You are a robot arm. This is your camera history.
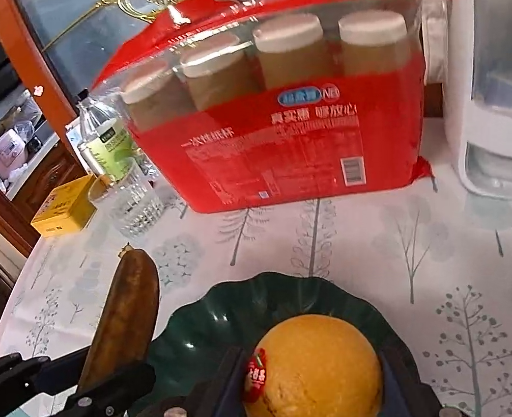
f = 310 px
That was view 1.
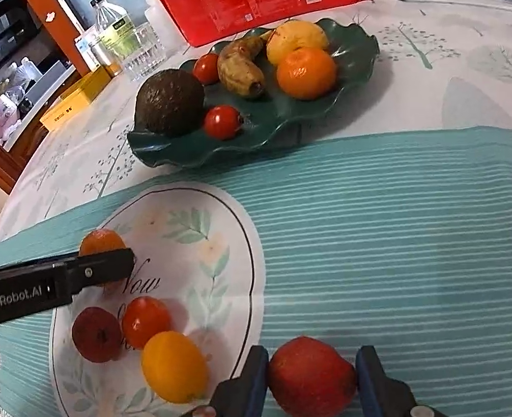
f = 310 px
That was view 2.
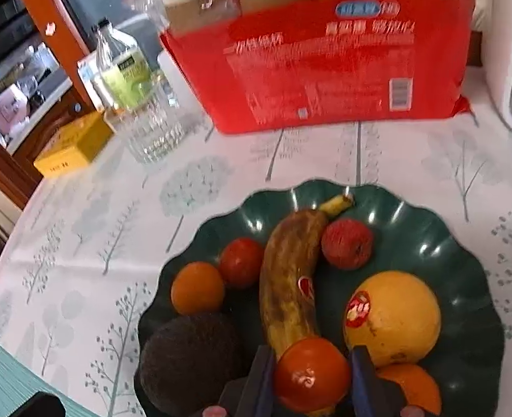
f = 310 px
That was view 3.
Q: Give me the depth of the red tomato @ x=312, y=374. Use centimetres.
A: Approx. 9.4 cm
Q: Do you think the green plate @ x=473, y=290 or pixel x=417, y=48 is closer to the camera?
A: The green plate @ x=473, y=290
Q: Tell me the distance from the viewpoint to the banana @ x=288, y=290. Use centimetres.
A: Approx. 17.3 cm
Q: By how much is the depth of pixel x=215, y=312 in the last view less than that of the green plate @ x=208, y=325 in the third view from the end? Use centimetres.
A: 5.6 cm
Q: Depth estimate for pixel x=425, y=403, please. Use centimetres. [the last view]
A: Approx. 10.9 cm
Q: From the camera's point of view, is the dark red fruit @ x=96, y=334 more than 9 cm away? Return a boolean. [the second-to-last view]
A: True
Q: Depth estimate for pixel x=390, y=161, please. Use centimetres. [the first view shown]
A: Approx. 28.6 cm
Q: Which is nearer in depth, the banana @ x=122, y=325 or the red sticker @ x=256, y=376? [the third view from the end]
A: The red sticker
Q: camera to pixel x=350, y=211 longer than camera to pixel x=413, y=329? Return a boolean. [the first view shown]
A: True
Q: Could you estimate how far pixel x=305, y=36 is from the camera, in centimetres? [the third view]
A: Approx. 23.7 cm
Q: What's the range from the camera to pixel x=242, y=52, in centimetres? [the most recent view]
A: Approx. 26.0 cm
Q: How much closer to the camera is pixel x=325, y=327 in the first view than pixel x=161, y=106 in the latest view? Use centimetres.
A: 27.1 cm
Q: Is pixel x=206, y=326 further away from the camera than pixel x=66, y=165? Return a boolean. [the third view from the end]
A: False
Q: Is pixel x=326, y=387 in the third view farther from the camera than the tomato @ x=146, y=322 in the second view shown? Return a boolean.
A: False
